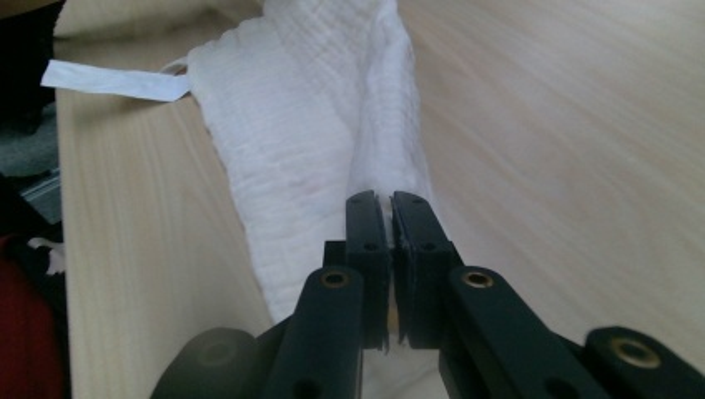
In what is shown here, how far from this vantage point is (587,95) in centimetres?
20.8

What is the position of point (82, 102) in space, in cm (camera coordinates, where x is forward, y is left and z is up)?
(28.5, 21.4, 7.8)

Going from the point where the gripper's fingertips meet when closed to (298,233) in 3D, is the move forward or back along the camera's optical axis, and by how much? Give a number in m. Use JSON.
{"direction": "forward", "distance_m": 0.069}

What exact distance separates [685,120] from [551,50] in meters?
0.086

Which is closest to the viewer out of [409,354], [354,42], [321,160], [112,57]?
[409,354]

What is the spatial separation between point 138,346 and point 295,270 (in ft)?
0.255

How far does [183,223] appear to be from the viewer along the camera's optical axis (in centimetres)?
19.8

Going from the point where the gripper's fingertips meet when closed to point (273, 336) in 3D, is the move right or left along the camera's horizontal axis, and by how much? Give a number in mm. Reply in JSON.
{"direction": "left", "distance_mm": 23}

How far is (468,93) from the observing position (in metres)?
0.224

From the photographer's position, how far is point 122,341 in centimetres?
16.5

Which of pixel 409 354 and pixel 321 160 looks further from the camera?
pixel 321 160

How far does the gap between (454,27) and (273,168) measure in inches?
6.84

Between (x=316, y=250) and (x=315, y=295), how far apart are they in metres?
0.109

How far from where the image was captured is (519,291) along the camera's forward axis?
0.152 metres

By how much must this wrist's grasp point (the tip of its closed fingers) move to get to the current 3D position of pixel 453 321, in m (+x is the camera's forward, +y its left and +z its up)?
(-0.041, -0.011, -0.016)

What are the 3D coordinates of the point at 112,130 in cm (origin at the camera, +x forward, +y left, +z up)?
(25.7, 17.1, 5.0)

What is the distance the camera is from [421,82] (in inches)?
9.30

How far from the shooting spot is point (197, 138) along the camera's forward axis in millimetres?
237

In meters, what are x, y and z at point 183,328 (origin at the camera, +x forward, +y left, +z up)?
(0.164, 0.076, -0.058)

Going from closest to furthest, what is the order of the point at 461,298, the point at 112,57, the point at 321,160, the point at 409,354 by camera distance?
the point at 461,298 < the point at 409,354 < the point at 321,160 < the point at 112,57

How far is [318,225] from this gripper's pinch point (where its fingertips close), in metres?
0.074

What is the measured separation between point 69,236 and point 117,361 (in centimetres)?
9.1

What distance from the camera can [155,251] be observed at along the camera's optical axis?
0.625ft

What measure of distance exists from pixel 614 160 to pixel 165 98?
0.288 m

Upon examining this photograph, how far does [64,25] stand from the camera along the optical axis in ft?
1.224

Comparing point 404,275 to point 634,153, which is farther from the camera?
point 634,153

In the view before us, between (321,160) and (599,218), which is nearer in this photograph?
(599,218)
